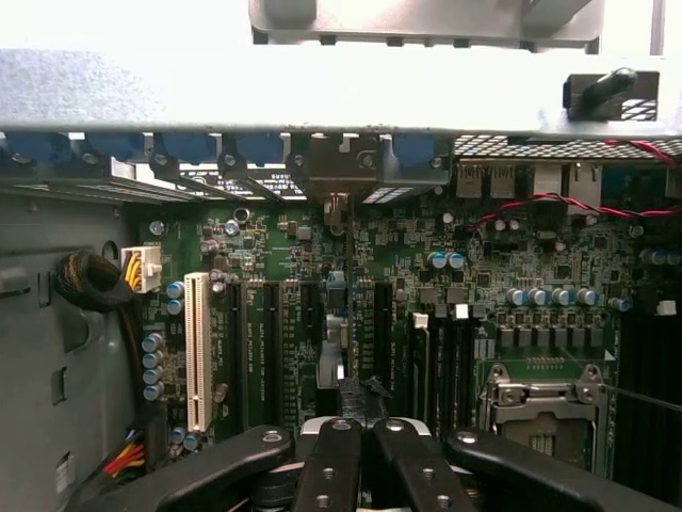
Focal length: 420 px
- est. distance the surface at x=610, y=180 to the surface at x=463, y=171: 8.7 centimetres.
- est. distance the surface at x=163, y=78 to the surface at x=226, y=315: 17.0 centimetres.
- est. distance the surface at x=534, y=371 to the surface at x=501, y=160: 12.4 centimetres.
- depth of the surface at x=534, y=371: 24.2 centimetres.
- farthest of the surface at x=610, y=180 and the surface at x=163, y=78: The surface at x=610, y=180.
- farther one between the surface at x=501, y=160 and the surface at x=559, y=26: The surface at x=559, y=26.
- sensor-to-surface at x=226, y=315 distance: 23.6 centimetres.
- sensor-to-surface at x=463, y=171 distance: 21.8 centimetres.
